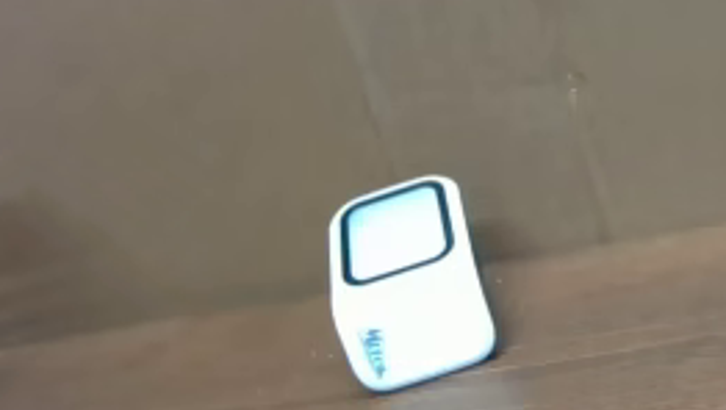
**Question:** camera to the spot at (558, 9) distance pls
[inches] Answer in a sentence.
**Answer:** It's 23.2 in away.

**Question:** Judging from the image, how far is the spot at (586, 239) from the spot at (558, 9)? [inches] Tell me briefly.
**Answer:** Roughly 6.6 in in a straight line.

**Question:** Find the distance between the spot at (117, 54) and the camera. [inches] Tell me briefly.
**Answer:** 29.6 in.

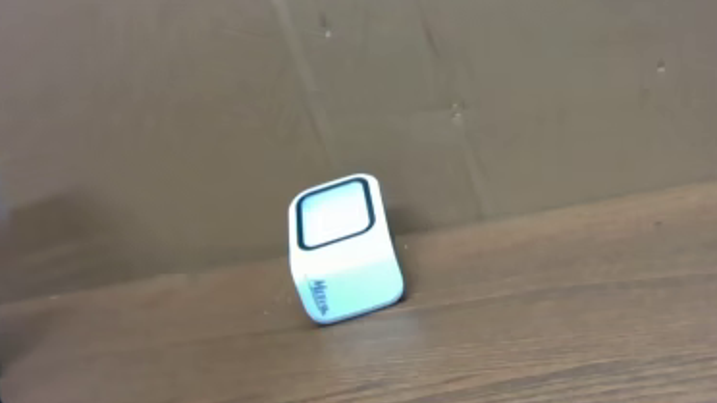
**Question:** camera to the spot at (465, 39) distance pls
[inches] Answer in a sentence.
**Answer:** It's 22.9 in away.

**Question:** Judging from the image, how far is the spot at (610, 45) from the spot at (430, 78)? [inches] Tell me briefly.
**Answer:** Roughly 6.6 in in a straight line.

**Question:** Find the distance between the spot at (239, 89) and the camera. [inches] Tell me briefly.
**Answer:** 27.2 in.

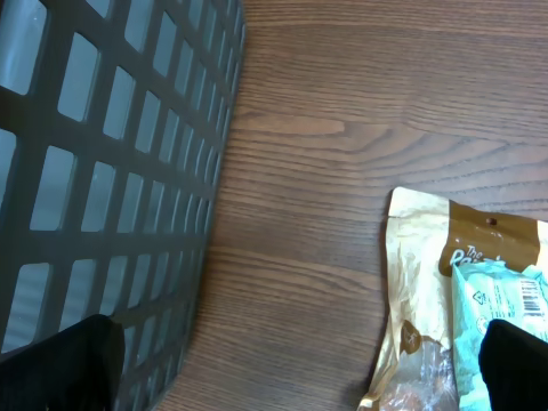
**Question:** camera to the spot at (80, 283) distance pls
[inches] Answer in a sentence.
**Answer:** It's 5.5 in away.

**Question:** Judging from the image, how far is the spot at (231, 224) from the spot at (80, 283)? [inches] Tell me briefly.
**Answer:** Roughly 7.5 in in a straight line.

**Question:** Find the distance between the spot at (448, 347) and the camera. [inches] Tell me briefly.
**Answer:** 9.8 in.

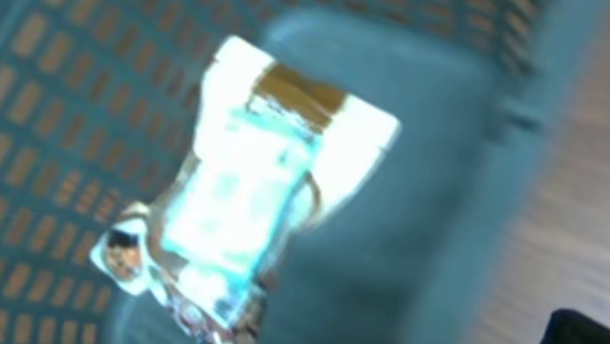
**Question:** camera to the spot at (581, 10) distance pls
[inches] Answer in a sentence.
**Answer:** It's 7.7 in away.

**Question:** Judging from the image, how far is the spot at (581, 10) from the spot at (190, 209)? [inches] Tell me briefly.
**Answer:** Roughly 11.6 in in a straight line.

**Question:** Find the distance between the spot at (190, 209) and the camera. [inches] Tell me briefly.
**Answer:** 16.7 in.

